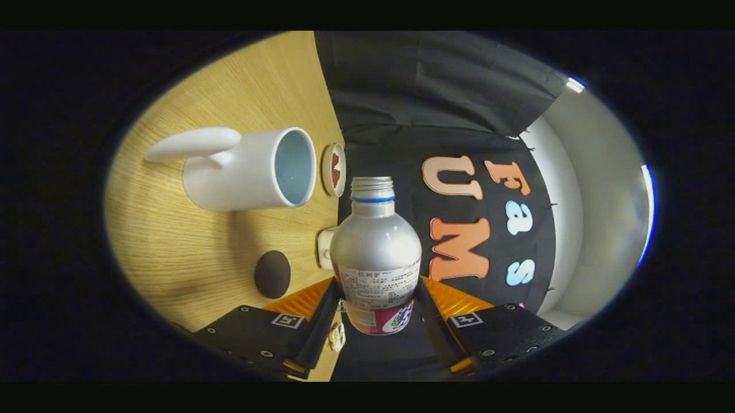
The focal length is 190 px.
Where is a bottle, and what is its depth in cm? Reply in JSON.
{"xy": [375, 252], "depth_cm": 10.4}
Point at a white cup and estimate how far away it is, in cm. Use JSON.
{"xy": [252, 170], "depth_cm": 11.2}
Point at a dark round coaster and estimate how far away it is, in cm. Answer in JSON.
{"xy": [272, 273], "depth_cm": 25.7}
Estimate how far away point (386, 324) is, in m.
0.12
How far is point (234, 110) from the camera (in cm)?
13.7
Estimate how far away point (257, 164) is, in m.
0.11
